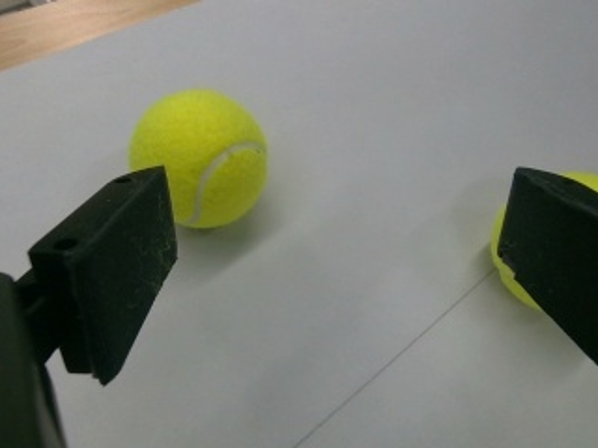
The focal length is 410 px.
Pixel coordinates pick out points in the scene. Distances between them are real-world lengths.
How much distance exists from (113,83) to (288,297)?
7.66 inches

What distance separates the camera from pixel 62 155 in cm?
24.0

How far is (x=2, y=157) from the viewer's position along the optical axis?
0.238 metres

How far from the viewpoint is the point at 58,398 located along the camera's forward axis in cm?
16.5

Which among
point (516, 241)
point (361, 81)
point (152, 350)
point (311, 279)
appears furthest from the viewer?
point (361, 81)

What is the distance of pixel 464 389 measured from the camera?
0.175 metres

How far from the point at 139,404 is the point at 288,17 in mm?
281

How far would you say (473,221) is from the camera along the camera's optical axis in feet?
0.732

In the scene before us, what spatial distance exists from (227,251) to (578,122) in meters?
0.255

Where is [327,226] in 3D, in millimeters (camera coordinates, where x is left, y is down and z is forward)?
(-16, 1, 215)

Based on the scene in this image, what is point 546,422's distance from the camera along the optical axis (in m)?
0.170

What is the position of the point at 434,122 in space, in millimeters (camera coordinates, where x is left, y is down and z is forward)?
(-89, -67, 262)

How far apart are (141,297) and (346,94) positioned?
22.1 cm

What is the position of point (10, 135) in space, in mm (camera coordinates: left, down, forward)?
(175, -54, 248)

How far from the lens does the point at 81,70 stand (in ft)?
0.921

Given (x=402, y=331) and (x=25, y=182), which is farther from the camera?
(x=25, y=182)

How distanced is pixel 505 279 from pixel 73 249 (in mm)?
184

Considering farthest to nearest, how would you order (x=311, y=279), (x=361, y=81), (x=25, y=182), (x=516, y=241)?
(x=361, y=81) > (x=25, y=182) > (x=311, y=279) > (x=516, y=241)

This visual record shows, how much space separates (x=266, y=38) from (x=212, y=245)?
0.566ft

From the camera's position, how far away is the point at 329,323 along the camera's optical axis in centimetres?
18.8

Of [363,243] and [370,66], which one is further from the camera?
[370,66]

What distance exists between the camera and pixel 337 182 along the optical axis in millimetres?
230

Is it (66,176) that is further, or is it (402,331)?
(66,176)
